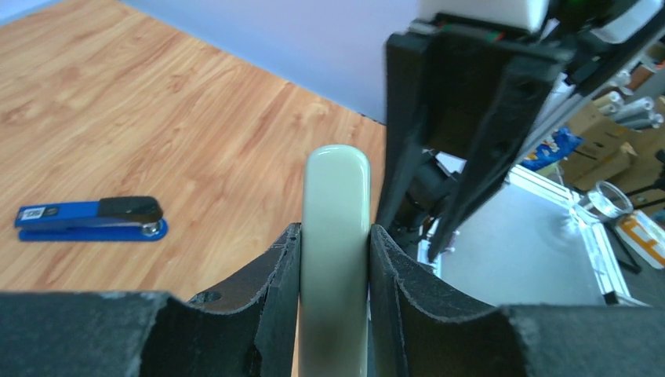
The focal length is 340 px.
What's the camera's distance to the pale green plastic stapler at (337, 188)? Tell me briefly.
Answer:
Around 0.135 m.
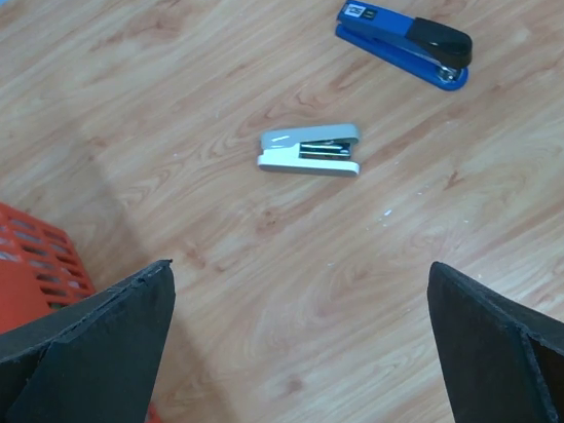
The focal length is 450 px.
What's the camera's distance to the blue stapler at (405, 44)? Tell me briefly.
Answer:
Around 0.448 m.
